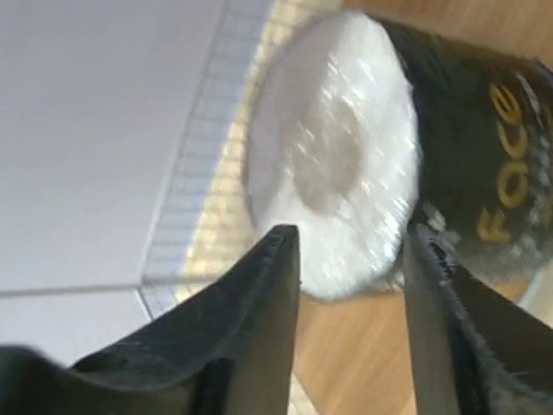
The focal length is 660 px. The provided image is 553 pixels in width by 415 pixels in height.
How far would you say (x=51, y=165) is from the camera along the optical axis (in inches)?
18.51

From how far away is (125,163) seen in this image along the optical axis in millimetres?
493

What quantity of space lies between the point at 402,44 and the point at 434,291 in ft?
0.406

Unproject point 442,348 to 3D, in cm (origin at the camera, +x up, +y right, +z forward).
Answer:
(-1.8, 2.1, 8.4)

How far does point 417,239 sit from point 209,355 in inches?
2.57

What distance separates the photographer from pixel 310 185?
233 millimetres

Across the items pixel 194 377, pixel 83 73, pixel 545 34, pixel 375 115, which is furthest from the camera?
pixel 83 73

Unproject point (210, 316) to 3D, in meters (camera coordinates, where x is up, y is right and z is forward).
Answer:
(-0.015, -0.009, 0.095)

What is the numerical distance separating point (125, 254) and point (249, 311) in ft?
1.503

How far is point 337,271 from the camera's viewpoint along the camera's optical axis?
0.716ft

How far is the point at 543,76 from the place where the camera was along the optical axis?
24.8 centimetres

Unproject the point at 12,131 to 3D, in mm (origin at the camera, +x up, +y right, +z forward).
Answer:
(49, -169, 444)

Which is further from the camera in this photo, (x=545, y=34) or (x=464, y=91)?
(x=545, y=34)

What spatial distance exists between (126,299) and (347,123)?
0.305 m

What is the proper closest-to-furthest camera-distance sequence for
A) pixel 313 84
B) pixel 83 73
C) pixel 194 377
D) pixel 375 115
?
pixel 194 377
pixel 375 115
pixel 313 84
pixel 83 73

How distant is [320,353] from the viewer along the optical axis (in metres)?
0.399

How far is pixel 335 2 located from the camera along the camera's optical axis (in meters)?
0.389

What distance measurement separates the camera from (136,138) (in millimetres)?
484

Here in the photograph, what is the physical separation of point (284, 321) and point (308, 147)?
0.414 feet

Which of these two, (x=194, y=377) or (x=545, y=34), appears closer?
(x=194, y=377)

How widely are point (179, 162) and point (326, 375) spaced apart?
8.08 inches

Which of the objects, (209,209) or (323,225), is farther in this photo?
(209,209)

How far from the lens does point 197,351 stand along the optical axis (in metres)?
0.082
